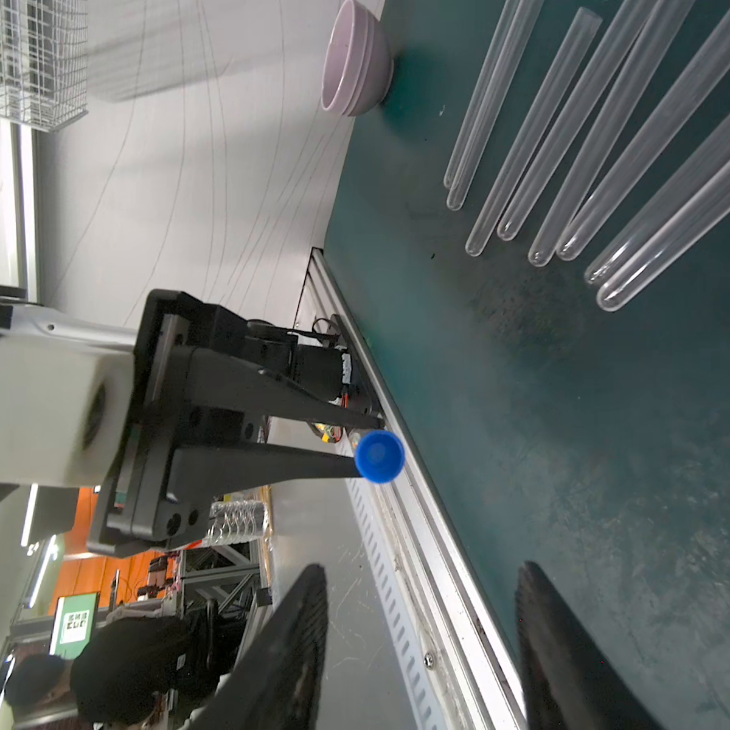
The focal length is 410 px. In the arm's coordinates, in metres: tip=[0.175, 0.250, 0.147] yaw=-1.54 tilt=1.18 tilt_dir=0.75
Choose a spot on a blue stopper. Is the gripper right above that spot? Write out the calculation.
Blue stopper: at (381, 449)
Spot straight below the gripper: (712, 552)
Error right in the picture: about -0.066 m
Error up in the picture: about 0.037 m
Picture right, in the arm's axes = (cos(yaw), sin(yaw)) = (cos(-1.54), sin(-1.54)) = (0.031, -1.000)
Picture up, in the arm's axes = (-sin(yaw), cos(yaw)) = (1.000, 0.031)
Move = error right * picture right + error up * picture up = -0.066 * (0.031, -1.000) + 0.037 * (1.000, 0.031) = (0.035, 0.067) m
Goal = tip + move = (0.175, 0.250) + (0.035, 0.067) = (0.210, 0.317) m
Distance to move = sqrt(0.035^2 + 0.067^2) = 0.076 m
Lined up (within 0.02 m)? 0.076 >= 0.02, so no
